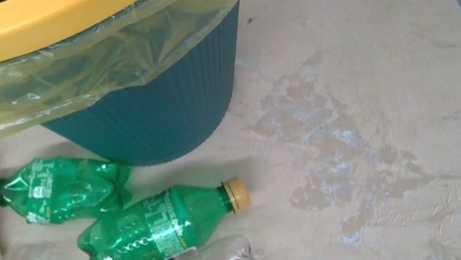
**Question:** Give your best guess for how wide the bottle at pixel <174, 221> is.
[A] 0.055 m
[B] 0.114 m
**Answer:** [A] 0.055 m

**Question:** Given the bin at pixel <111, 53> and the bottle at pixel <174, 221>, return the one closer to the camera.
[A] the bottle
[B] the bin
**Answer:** [B] the bin

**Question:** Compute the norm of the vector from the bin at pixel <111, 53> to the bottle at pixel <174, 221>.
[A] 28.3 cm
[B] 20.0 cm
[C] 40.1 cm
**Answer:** [B] 20.0 cm

